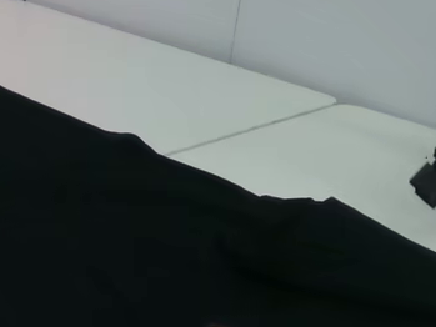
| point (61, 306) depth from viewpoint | 0.39 m |
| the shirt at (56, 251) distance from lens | 0.45 m |
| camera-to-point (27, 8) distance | 1.11 m |
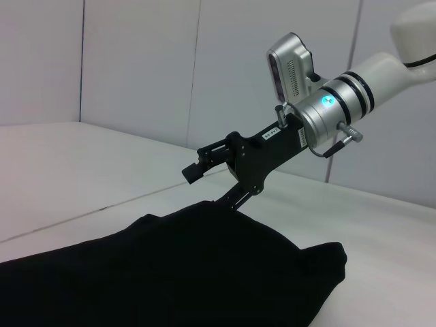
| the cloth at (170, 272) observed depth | 0.41 m |
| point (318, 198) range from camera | 0.78 m |
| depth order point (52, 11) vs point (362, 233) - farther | point (52, 11) |
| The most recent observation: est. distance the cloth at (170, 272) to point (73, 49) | 0.91 m |
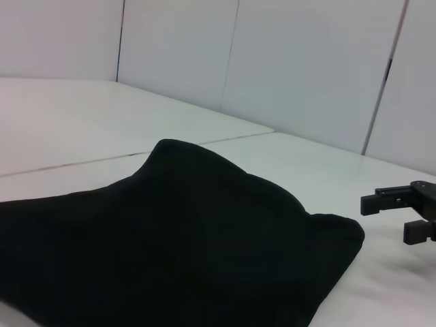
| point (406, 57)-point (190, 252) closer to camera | point (190, 252) |
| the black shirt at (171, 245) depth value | 0.35 m |
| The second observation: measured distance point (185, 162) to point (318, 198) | 0.31 m |
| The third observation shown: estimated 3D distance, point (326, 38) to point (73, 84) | 0.61 m |
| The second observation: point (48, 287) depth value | 0.37 m |
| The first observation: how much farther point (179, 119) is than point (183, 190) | 0.18 m |
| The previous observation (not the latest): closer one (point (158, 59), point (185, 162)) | point (185, 162) |
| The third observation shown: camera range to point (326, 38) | 0.88 m |
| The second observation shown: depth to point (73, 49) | 1.14 m |
